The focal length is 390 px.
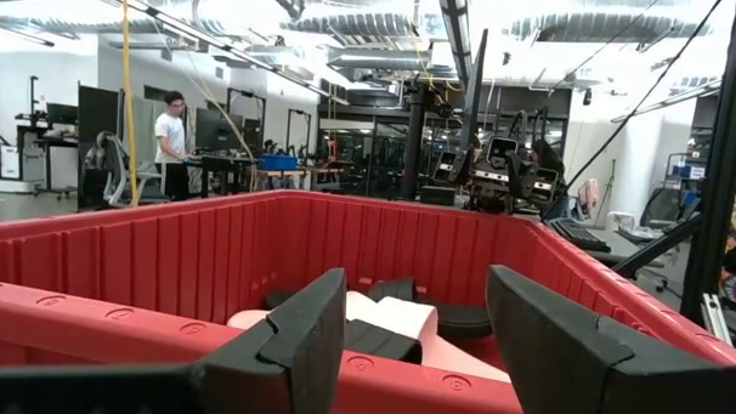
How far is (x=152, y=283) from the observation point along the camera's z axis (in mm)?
411

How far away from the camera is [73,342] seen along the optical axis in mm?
172

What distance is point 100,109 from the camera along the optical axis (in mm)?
4281

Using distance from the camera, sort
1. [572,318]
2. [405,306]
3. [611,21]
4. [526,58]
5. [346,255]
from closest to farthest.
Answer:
[572,318], [405,306], [346,255], [611,21], [526,58]

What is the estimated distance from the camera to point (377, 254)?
66.9cm

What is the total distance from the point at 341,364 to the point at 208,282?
0.398m

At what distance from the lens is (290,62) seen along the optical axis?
5.751 m

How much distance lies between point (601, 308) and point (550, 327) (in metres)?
0.273

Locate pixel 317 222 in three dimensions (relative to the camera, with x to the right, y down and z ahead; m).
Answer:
(-0.088, 0.028, 0.692)

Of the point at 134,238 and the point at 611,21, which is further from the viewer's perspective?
the point at 611,21

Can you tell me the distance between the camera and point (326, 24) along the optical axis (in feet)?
15.188

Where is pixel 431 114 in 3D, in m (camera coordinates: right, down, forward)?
(0.267, -0.386, 1.643)

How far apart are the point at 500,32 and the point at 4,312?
4614mm

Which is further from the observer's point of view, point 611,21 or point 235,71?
point 235,71

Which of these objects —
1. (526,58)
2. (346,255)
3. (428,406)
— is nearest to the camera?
(428,406)

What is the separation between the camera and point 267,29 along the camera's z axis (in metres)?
4.912

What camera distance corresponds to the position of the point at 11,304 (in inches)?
7.05

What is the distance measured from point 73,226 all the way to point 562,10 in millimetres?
4413

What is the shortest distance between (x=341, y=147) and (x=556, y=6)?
342.4cm

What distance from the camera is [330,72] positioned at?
5926 millimetres

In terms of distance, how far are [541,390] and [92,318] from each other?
0.598ft

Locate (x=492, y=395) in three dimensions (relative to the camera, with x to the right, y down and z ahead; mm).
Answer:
(46, 70, 143)

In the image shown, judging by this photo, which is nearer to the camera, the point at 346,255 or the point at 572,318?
the point at 572,318
